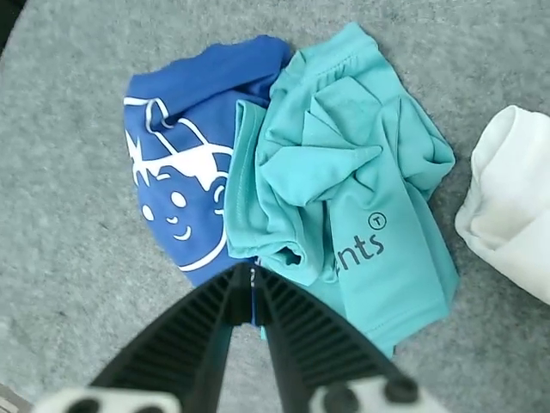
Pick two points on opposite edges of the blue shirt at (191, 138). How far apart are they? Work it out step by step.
True size ≈ 15.7 cm
Edge pixels: (163, 248), (216, 43)
Size in the image = √((216 − 163)² + (248 − 43)²) = 212 px
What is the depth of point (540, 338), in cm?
26.3
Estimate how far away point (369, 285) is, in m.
0.255
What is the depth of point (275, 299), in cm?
11.2
